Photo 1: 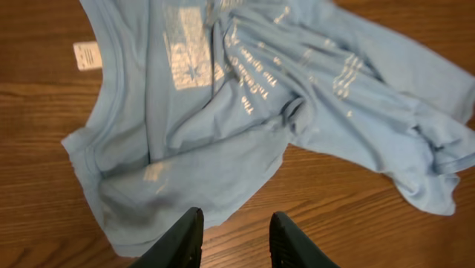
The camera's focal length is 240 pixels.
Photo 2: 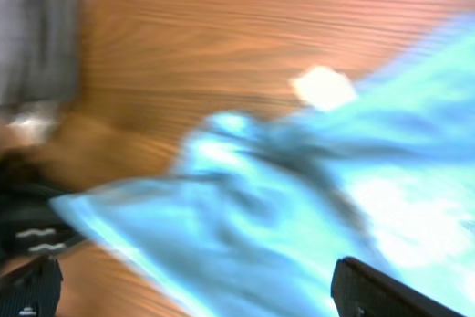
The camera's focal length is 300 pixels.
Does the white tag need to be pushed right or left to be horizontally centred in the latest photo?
Left
